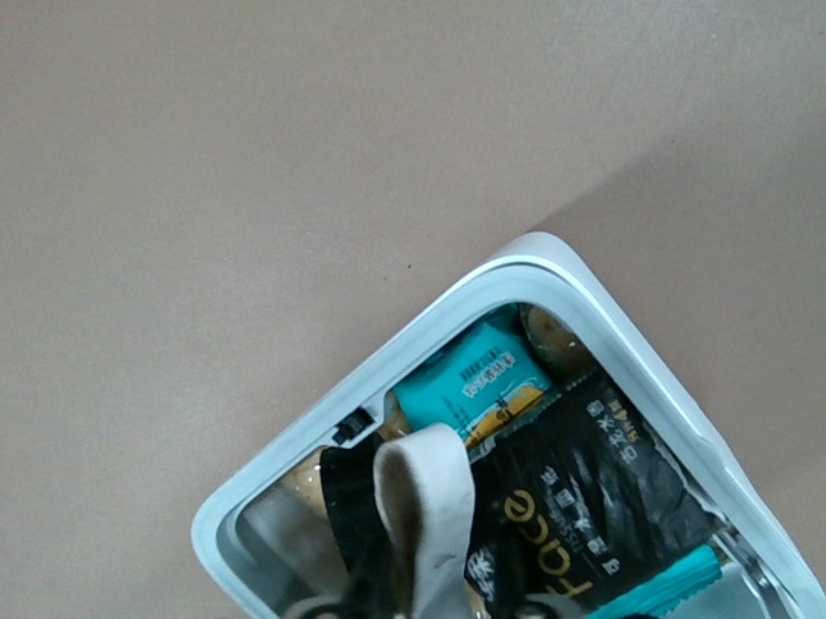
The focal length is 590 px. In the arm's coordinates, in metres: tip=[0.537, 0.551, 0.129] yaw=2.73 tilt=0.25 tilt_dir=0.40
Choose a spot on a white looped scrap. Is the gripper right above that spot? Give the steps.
White looped scrap: pixel (434, 542)
Spot straight below the gripper: (442, 567)
Offset right in the picture ≈ 0.001 m
Offset up in the picture ≈ 0.016 m
Picture right, in the arm's axes = (cos(yaw), sin(yaw)) = (cos(2.73), sin(2.73)) = (-0.916, 0.400)
Picture up, in the arm's axes = (-sin(yaw), cos(yaw)) = (-0.400, -0.916)
Move = offset right × picture right + offset up × picture up = 0.001 × (-0.916, 0.400) + 0.016 × (-0.400, -0.916) = (-0.007, -0.014) m
Target = tip + move = (0.537, 0.551) + (-0.007, -0.014) = (0.530, 0.537) m
Length of the move = √((-0.007)² + (-0.014)²) = 0.016 m
Lined up (within 0.02 m)? 0.016 < 0.02, so yes
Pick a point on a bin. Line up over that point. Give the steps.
Bin: pixel (524, 263)
Spot straight below the gripper: (442, 567)
Offset right in the picture ≈ 0.020 m
Offset up in the picture ≈ 0.083 m
Picture right, in the arm's axes = (cos(yaw), sin(yaw)) = (cos(2.73), sin(2.73)) = (-0.916, 0.400)
Picture up, in the arm's axes = (-sin(yaw), cos(yaw)) = (-0.400, -0.916)
Move = offset right × picture right + offset up × picture up = 0.020 × (-0.916, 0.400) + 0.083 × (-0.400, -0.916) = (-0.052, -0.068) m
Target = tip + move = (0.537, 0.551) + (-0.052, -0.068) = (0.485, 0.483) m
Length of the move = √((-0.052)² + (-0.068)²) = 0.086 m
Lined up already (within 0.02 m)? 0.086 ≥ 0.02, so no
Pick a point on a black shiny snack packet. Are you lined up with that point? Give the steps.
Black shiny snack packet: pixel (600, 511)
Spot straight below the gripper: (442, 567)
Offset right in the picture ≈ 0.043 m
Offset up in the picture ≈ 0.014 m
Picture right, in the arm's axes = (cos(yaw), sin(yaw)) = (cos(2.73), sin(2.73)) = (-0.916, 0.400)
Picture up, in the arm's axes = (-sin(yaw), cos(yaw)) = (-0.400, -0.916)
Move = offset right × picture right + offset up × picture up = 0.043 × (-0.916, 0.400) + 0.014 × (-0.400, -0.916) = (-0.045, 0.004) m
Target = tip + move = (0.537, 0.551) + (-0.045, 0.004) = (0.492, 0.555) m
Length of the move = √((-0.045)² + 0.004²) = 0.045 m
Lined up (within 0.02 m)? 0.045 ≥ 0.02, so no
